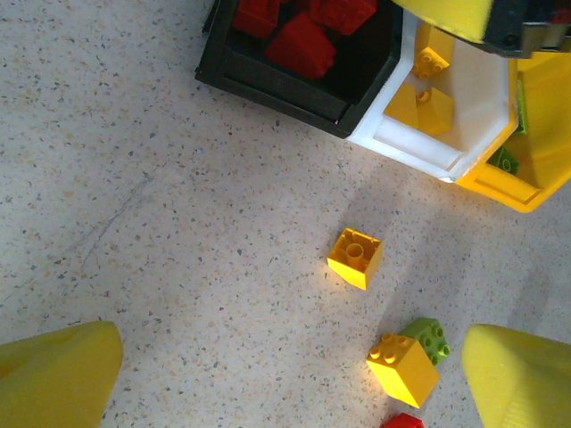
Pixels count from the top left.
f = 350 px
* **depth at the surface at (x=302, y=358):** 0.252 m.
* **the lime green binned brick at (x=504, y=160) observed depth:** 0.370 m.
* **the lime green neighbour brick at (x=428, y=337) or the surface at (x=57, y=285) farther away:** The lime green neighbour brick at (x=428, y=337).
* **camera distance the yellow-orange plastic bin at (x=544, y=117) minus the surface at (x=45, y=186):** 0.174 m.
* **depth order the yellow-orange square brick at (x=356, y=259) vs the white plastic bin at (x=472, y=102) - farther:** The white plastic bin.
* **depth at the tabletop at (x=179, y=224):** 0.227 m.
